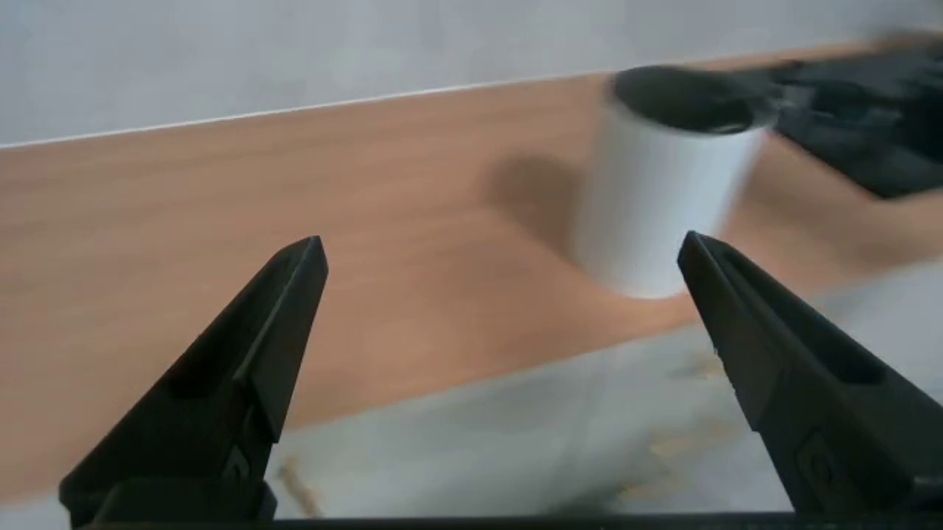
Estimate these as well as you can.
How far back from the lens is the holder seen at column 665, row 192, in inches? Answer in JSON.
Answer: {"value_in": 16.8}
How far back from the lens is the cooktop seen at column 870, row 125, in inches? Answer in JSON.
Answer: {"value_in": 33.4}
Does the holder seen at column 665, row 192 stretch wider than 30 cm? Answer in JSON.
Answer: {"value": false}
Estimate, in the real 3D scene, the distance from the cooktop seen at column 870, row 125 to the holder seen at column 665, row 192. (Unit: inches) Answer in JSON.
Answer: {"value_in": 28.4}
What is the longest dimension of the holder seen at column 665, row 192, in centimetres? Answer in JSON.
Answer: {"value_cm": 23.9}
